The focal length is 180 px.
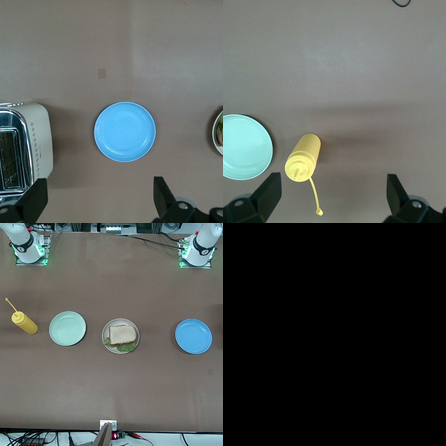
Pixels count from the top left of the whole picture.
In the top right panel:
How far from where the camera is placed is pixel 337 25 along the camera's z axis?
486 millimetres

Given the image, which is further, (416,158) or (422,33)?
(416,158)

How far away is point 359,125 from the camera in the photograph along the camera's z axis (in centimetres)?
53.0

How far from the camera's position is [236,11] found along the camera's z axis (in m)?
0.49

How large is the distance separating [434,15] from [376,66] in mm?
207

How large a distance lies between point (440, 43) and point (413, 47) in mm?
77

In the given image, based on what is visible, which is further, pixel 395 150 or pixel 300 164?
pixel 395 150

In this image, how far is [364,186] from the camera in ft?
1.85

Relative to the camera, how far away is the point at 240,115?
1.694 ft

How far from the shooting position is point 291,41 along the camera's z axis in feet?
1.64

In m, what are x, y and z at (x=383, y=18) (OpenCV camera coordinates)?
(0.133, -0.251, 0.477)

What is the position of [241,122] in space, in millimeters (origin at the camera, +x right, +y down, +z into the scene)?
(-267, 32, 538)

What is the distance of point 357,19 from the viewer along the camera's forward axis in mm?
481

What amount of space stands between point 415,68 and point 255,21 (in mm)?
457

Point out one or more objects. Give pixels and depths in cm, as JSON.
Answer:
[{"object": "mint-green plate", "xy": [238, 146], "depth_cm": 55.5}, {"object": "yellow squeeze bottle", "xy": [304, 156], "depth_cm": 39.2}]

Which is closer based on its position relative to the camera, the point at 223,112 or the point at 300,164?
the point at 300,164

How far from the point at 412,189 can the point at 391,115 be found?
25.7 cm

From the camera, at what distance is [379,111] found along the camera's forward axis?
0.52 metres
